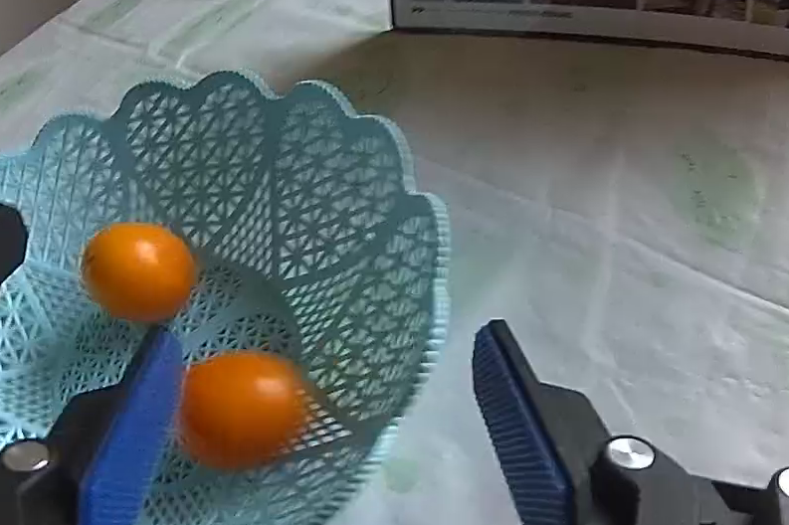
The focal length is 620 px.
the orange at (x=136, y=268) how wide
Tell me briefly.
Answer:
Around 4.4cm across.
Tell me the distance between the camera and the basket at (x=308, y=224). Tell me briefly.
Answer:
24.0cm, roughly.
